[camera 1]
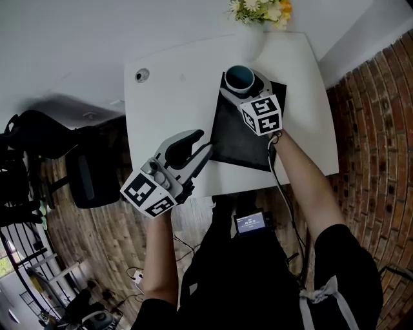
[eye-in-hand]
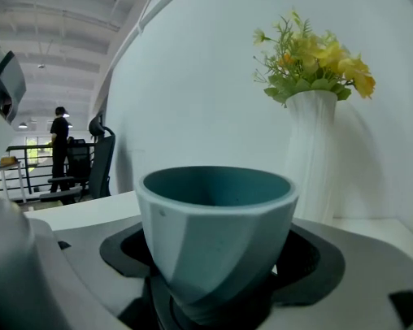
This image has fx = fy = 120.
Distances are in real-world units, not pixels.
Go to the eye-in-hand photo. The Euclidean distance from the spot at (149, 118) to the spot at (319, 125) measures 67.6 centimeters.
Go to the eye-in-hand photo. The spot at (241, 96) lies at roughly 29.1 centimeters from the camera.
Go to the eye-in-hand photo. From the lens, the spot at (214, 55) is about 32.1 centimeters away.
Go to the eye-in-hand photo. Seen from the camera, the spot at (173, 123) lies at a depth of 47.1 centimeters.
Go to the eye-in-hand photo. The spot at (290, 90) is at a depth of 12.4 centimeters.
